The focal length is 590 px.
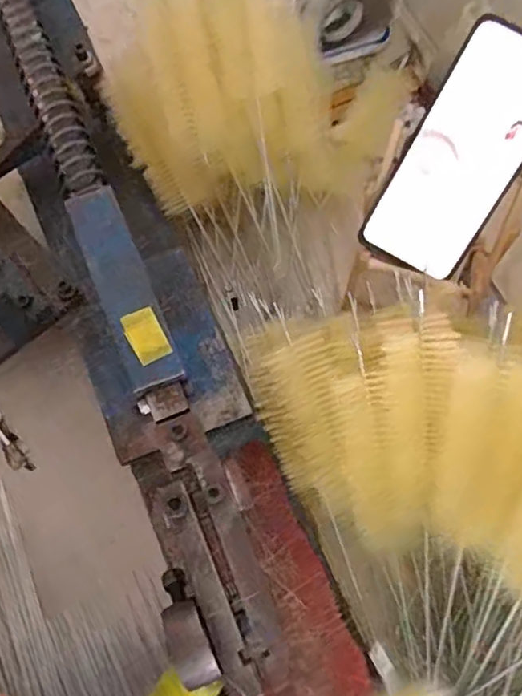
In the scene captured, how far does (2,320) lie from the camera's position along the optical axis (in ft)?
1.384

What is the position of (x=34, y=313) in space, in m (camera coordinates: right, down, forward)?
(-0.166, -0.025, 0.430)

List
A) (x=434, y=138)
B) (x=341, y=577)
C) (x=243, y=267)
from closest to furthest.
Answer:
(x=341, y=577), (x=434, y=138), (x=243, y=267)

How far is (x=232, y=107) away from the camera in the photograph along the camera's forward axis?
438 millimetres

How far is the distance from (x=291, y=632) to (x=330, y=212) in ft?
1.098

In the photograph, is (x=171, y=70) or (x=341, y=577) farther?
(x=171, y=70)

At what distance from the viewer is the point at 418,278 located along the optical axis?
433 millimetres

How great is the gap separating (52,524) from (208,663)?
0.687ft

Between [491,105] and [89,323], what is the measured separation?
0.320 meters

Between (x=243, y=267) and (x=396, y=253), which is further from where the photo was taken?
(x=243, y=267)

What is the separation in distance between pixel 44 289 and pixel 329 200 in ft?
0.804

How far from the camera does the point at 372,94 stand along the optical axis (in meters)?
0.516

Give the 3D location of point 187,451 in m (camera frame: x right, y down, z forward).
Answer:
(-0.039, 0.055, 0.308)

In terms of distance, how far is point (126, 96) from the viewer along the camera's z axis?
0.459 metres

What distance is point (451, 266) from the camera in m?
0.436

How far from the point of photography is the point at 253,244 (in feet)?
1.633

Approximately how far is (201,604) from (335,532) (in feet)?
0.443

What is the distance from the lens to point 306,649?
0.362 meters

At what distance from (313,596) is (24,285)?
29.7cm

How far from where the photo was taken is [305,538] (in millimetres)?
386

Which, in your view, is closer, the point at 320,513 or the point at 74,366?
the point at 320,513

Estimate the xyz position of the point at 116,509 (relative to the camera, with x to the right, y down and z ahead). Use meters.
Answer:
(-0.108, 0.121, 0.431)

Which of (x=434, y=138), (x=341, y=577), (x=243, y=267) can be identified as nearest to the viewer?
(x=341, y=577)
